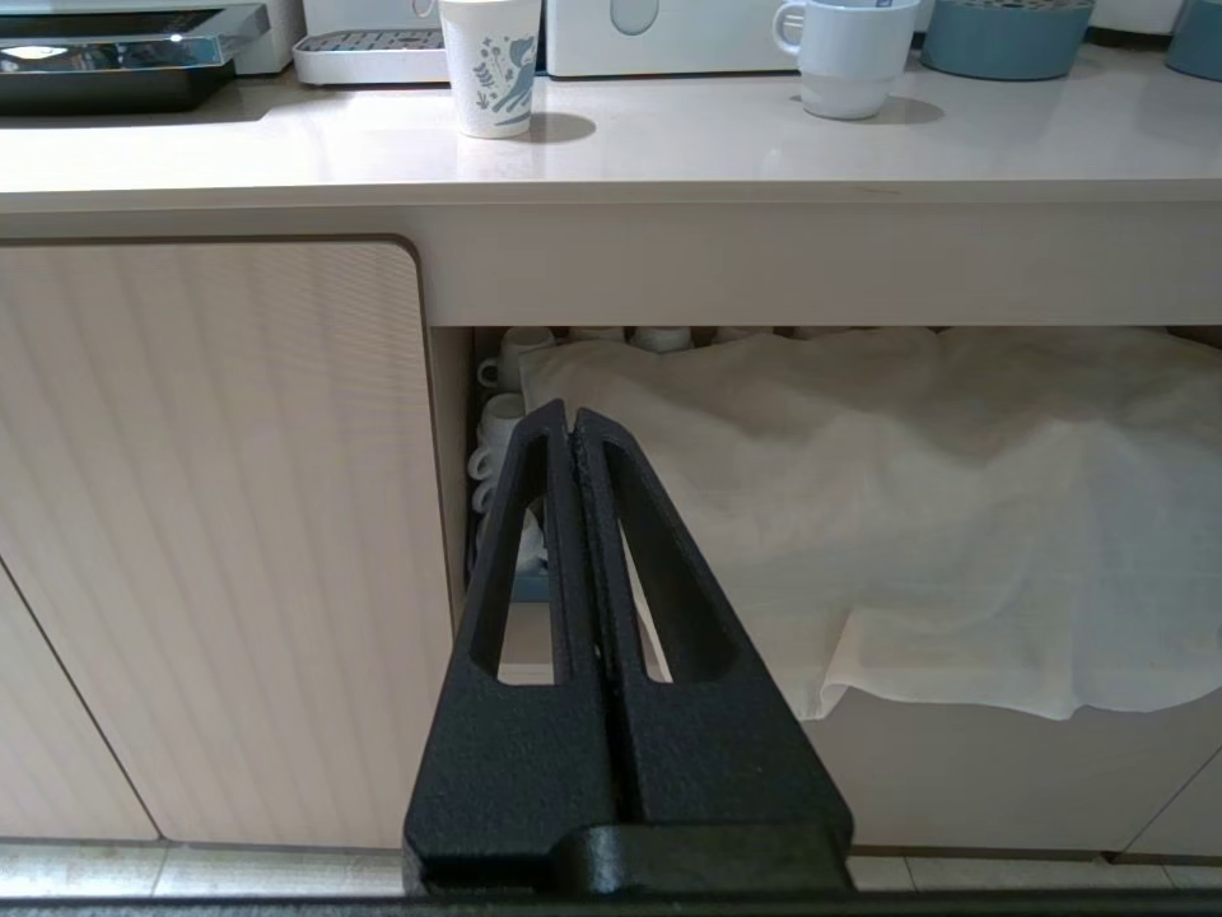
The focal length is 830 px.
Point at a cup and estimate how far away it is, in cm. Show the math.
Pixel: (483, 84)
Endpoints: (448, 69), (533, 69)
Span in the image = 533 - 448 = 85 px
Actual span ≈ 5.9 cm
Distance from the camera = focal length × actual span / span in the image = 830 × 5.9 / 85 = 57.6 cm
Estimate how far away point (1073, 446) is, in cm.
76.6
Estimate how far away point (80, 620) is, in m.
0.80
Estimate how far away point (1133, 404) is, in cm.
80.1
